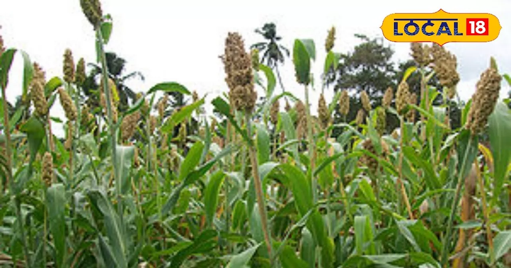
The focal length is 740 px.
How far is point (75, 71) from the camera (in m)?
3.13
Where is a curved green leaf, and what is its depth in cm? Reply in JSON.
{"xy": [212, 195], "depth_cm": 249.8}
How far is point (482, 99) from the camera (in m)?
2.07
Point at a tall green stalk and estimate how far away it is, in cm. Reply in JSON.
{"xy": [111, 121], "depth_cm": 244.0}
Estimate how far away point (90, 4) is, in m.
2.50
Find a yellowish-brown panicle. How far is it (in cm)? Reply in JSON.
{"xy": [238, 73], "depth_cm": 208.6}
